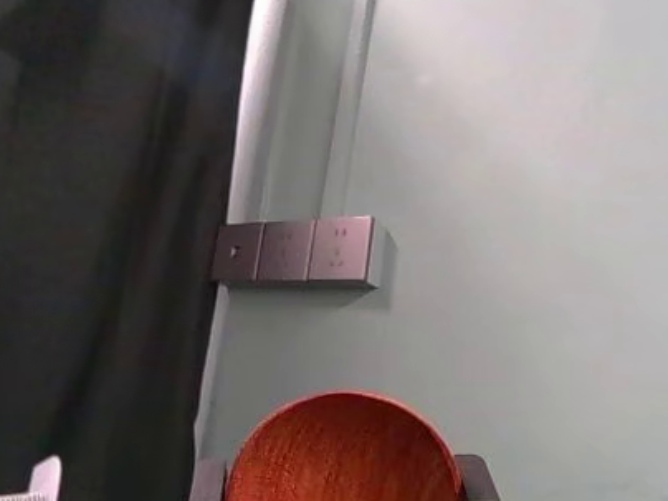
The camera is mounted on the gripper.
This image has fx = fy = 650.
distance camera the spot at pixel (298, 243)
Measure in metres. Roughly is fine. Leave out the unit.
0.88
What distance is there between the spot at pixel (298, 243) and the spot at pixel (629, 496) (metres)? Roughly is fine. Leave out the unit.
0.48
Report the depth value at the spot at pixel (629, 496). Measure in metres. Roughly is fine. Leave out the unit.
0.65
camera to the spot at pixel (263, 357) distance pls
Measure in metres. Roughly is fine. Leave out the unit.
0.92
What is the distance between the camera and the spot at pixel (189, 271) (metres)? Roughly is fine. Leave out the unit.
0.94
Estimate depth: the spot at pixel (410, 85). Measure in metres. Roughly is fine. Leave out the unit.
0.91
Tell me how far into the scene the spot at pixel (151, 25) sits, measured from the camera. Measure in metres. Roughly is fine. Leave out the unit.
0.94
Give me the range from the camera to the spot at pixel (438, 9). Measure in metres. Roughly is fine. Leave out the unit.
0.92
